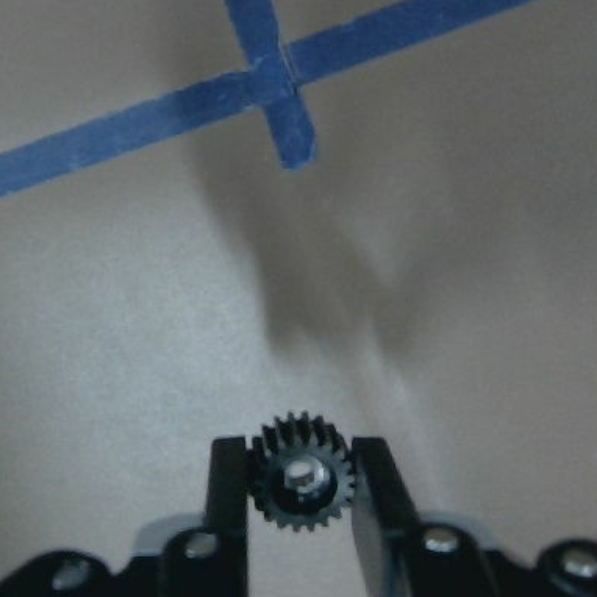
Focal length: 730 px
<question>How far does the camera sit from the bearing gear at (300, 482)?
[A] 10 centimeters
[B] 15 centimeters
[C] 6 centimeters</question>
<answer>[B] 15 centimeters</answer>
